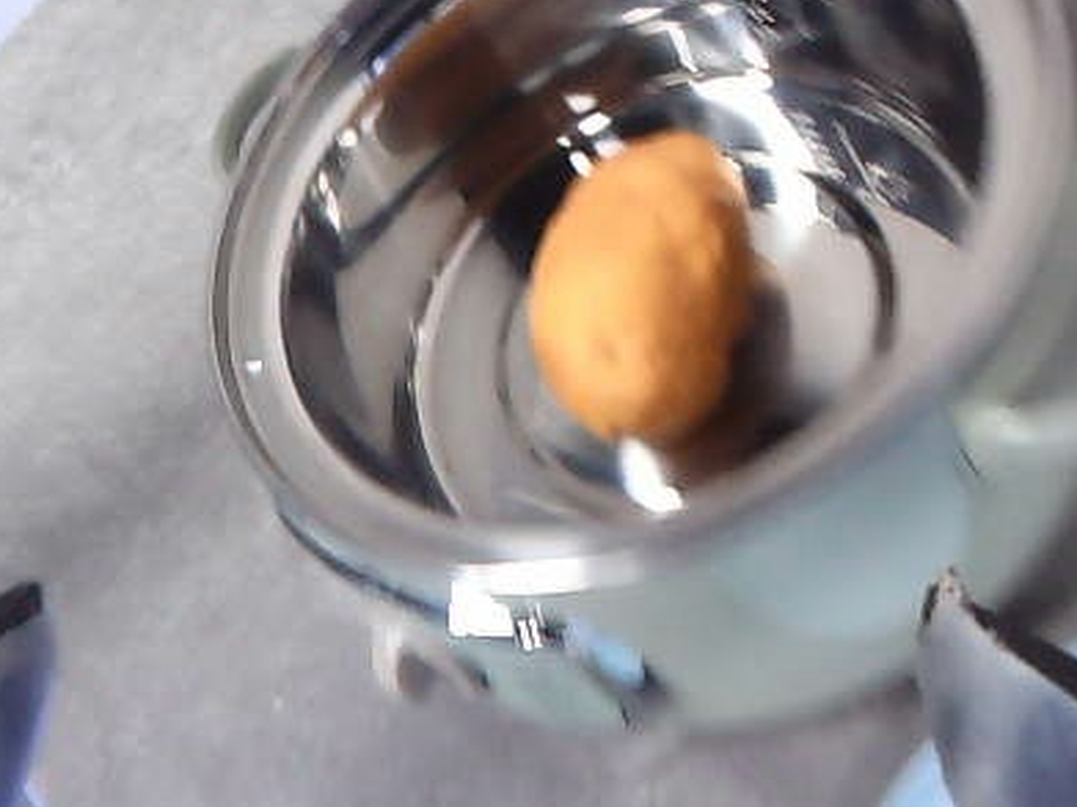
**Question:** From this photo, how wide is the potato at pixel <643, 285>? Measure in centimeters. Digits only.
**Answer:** 6.6

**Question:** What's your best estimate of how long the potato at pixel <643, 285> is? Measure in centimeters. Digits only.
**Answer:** 9.3

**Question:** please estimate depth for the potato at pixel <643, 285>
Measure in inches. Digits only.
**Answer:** 13.6

